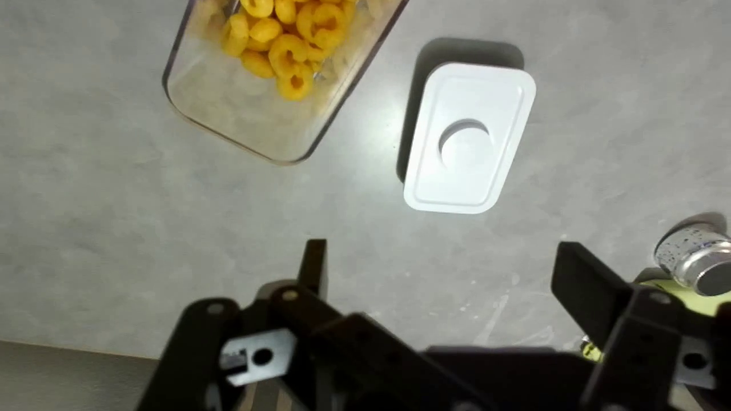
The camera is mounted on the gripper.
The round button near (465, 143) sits 0.414 m from the camera.
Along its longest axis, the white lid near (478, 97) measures 0.162 m.
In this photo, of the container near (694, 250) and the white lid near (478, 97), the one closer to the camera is the white lid.
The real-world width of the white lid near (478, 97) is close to 0.106 m.
